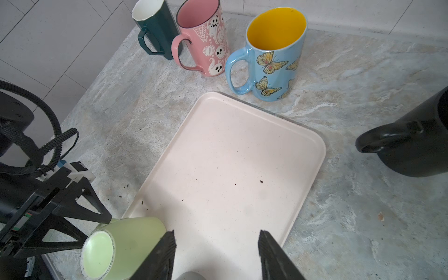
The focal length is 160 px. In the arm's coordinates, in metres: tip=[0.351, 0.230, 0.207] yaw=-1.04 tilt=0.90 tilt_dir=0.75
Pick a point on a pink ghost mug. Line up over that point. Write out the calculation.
Pink ghost mug: at (196, 33)
Going straight down, the gripper lands at: (244, 228)
Error right in the image: about -0.051 m
Error up in the image: about 0.307 m
Image right, in the arm's axes = (cos(yaw), sin(yaw)) = (cos(-1.04), sin(-1.04)) = (0.506, -0.862)
Image up, in the arm's axes = (-sin(yaw), cos(yaw)) = (0.862, 0.506)
Move = error right * image right + error up * image up = -0.051 * (0.506, -0.862) + 0.307 * (0.862, 0.506) = (0.239, 0.199) m
New position = tip + move = (0.351, 0.230) + (0.239, 0.199) = (0.590, 0.429) m
Distance to move = sqrt(0.239^2 + 0.199^2) = 0.311 m
Lined up before moving (within 0.02 m)? 0.311 >= 0.02, so no
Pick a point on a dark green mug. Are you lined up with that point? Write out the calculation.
Dark green mug: at (157, 31)
Going straight down, the gripper lands at: (244, 228)
Error right in the image: about -0.158 m
Error up in the image: about 0.392 m
Image right, in the arm's axes = (cos(yaw), sin(yaw)) = (cos(-1.04), sin(-1.04)) = (0.506, -0.862)
Image up, in the arm's axes = (-sin(yaw), cos(yaw)) = (0.862, 0.506)
Move = error right * image right + error up * image up = -0.158 * (0.506, -0.862) + 0.392 * (0.862, 0.506) = (0.258, 0.335) m
New position = tip + move = (0.351, 0.230) + (0.258, 0.335) = (0.609, 0.565) m
Distance to move = sqrt(0.258^2 + 0.335^2) = 0.423 m
Lined up (within 0.02 m)? 0.423 >= 0.02, so no
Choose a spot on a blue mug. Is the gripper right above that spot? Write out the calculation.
Blue mug: at (276, 31)
Going straight down, the gripper lands at: (244, 228)
Error right in the image: about 0.085 m
Error up in the image: about 0.283 m
Image right, in the arm's axes = (cos(yaw), sin(yaw)) = (cos(-1.04), sin(-1.04)) = (0.506, -0.862)
Image up, in the arm's axes = (-sin(yaw), cos(yaw)) = (0.862, 0.506)
Move = error right * image right + error up * image up = 0.085 * (0.506, -0.862) + 0.283 * (0.862, 0.506) = (0.287, 0.070) m
New position = tip + move = (0.351, 0.230) + (0.287, 0.070) = (0.638, 0.300) m
Distance to move = sqrt(0.287^2 + 0.070^2) = 0.295 m
Lined up (within 0.02 m)? 0.295 >= 0.02, so no
